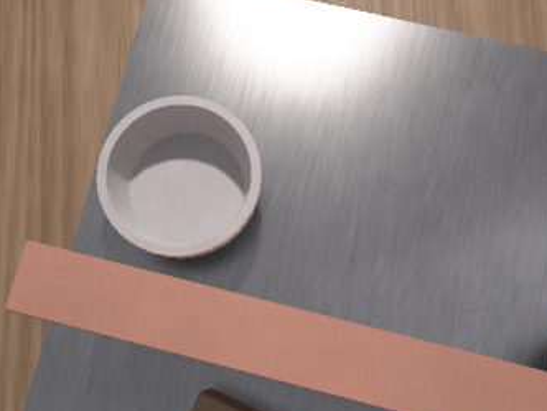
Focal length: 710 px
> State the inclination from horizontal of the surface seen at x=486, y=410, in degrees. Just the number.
0
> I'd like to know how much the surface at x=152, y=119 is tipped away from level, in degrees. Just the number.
82
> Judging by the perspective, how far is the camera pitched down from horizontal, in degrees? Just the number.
77
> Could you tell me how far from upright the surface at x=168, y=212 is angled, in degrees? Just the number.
90
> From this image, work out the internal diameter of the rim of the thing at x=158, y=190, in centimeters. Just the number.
7.2
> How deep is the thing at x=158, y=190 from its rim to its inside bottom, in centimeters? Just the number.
2.8
